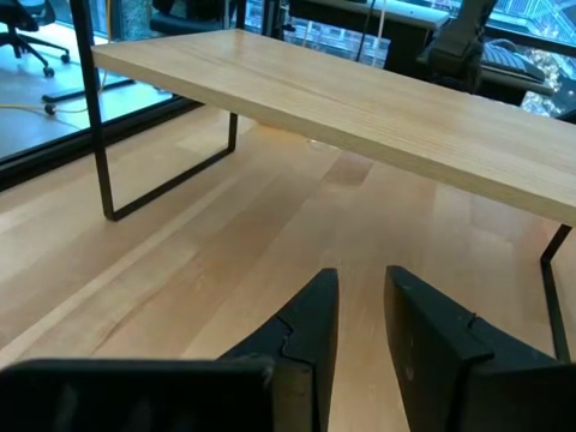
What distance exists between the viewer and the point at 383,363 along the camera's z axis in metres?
0.263

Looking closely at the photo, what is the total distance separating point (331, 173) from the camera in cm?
49.9

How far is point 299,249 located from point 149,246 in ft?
0.419

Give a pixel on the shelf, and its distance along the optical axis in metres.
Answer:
(391,118), 0.255 metres

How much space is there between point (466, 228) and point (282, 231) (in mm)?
217

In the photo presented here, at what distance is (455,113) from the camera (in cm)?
29.2

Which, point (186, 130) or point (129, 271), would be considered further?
point (186, 130)

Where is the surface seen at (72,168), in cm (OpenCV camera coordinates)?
(-22.1, -4.9, 42.0)

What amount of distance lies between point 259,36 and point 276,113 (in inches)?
8.24

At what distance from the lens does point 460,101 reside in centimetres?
32.9

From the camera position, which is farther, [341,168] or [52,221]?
[341,168]

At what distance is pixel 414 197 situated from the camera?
1.557 feet

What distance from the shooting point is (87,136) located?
17.73 inches

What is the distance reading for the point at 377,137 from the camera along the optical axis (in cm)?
22.0

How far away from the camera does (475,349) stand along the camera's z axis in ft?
0.191

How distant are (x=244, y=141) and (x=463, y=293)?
34.5 centimetres

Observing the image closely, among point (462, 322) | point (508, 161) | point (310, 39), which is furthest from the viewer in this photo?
point (310, 39)

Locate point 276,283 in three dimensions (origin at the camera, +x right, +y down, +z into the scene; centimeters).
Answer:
(-0.8, 5.5, 31.6)
